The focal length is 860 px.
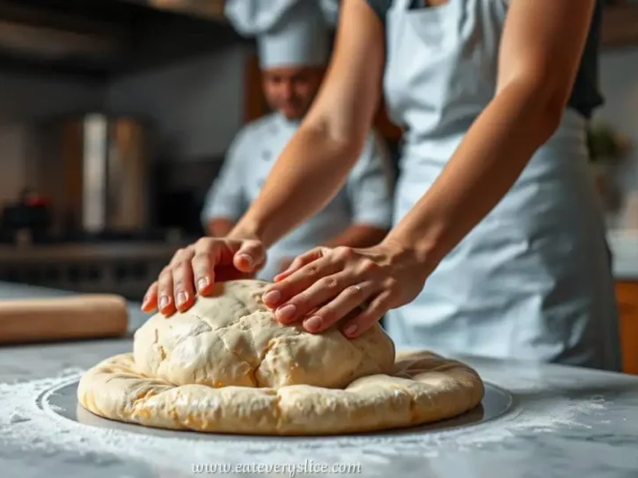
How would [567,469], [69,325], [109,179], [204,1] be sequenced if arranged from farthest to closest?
1. [109,179]
2. [204,1]
3. [69,325]
4. [567,469]

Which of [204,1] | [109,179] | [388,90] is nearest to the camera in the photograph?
[388,90]

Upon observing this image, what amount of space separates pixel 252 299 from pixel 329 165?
397 mm

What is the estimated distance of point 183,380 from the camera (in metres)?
0.78

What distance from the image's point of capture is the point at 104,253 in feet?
11.5

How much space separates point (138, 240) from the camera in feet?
14.0

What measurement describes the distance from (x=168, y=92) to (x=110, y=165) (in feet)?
1.92

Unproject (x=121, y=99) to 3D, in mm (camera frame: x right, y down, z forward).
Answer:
(-1146, -814, 4921)

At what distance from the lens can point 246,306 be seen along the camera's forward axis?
2.72ft

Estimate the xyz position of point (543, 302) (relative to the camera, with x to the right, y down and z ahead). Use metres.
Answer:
(0.32, 0.09, 1.23)

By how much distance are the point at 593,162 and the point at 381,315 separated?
2.50m

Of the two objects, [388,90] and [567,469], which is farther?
[388,90]

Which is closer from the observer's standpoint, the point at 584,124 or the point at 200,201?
the point at 584,124

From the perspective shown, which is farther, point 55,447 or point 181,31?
point 181,31

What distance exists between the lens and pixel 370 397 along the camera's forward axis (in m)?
0.69

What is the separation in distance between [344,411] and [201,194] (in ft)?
12.5

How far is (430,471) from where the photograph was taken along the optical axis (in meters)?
0.57

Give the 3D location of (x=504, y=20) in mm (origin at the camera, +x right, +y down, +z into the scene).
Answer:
(282, -334, 1325)

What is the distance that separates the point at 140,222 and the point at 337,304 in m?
3.73

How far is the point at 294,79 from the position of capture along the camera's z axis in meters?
2.71

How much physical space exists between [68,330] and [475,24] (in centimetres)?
76

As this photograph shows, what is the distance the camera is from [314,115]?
1248 millimetres

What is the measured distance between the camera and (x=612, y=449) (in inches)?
24.7
